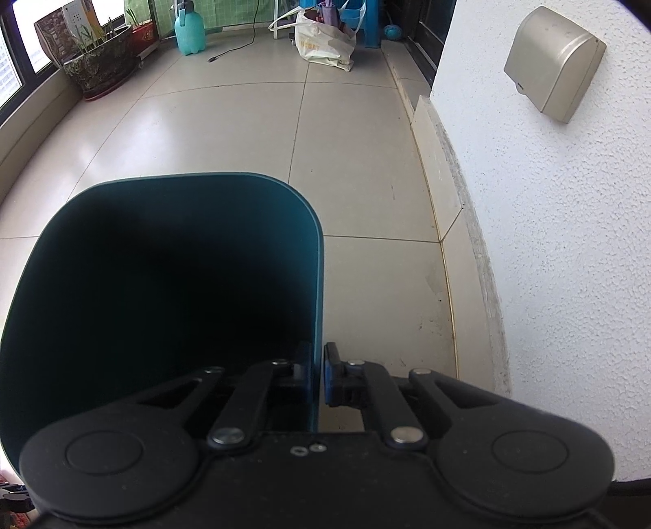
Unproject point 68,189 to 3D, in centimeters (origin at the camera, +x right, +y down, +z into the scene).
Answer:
(-66.0, -23.4, 57.4)

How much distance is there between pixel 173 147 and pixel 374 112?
51.9cm

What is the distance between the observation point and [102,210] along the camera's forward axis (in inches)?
6.97

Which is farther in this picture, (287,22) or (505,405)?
(287,22)

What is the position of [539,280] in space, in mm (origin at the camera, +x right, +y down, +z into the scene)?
(239, 3, 260)

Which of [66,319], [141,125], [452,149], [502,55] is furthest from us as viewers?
[141,125]

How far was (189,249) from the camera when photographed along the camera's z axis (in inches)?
8.40

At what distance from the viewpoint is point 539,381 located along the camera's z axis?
23.9cm

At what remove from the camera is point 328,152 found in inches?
23.93

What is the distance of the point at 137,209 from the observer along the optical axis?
18.3 cm

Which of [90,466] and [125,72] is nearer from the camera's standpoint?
[90,466]

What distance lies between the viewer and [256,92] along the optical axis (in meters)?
0.74

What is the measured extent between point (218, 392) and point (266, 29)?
1.50m

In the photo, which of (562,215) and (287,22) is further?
(287,22)

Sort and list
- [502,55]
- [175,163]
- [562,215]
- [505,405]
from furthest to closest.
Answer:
[175,163] > [502,55] > [562,215] > [505,405]

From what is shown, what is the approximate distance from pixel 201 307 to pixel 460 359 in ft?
1.15

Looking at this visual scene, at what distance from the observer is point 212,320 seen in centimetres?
29.3

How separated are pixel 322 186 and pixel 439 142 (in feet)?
0.80

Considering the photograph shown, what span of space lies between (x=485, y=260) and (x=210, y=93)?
2.829ft

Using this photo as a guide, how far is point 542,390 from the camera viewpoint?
233mm

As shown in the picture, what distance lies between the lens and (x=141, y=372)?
0.25 m

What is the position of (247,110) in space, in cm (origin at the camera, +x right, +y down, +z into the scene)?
(-18.1, -44.1, 69.3)

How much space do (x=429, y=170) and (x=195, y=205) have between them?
1.697 feet
